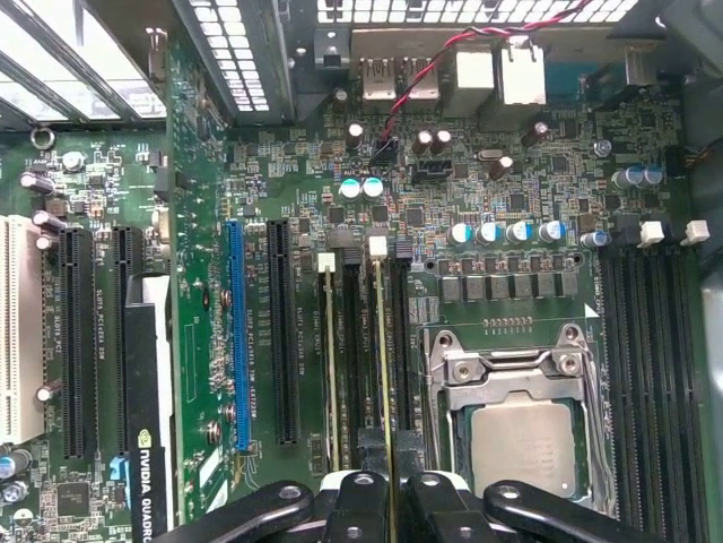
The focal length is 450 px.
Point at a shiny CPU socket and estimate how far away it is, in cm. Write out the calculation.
Position in the image: (522, 436)
Edges: (441, 424), (601, 416)
Size in the image = sqrt((601 - 441)^2 + (424 - 416)^2) = 160 px
Physical size: about 7.0 cm
Distance from the camera = focal length * physical size / size in the image = 450 * 7.0 / 160 = 19.7 cm
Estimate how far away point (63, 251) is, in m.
0.17
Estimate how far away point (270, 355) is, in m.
0.18
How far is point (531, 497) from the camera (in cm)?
10.1
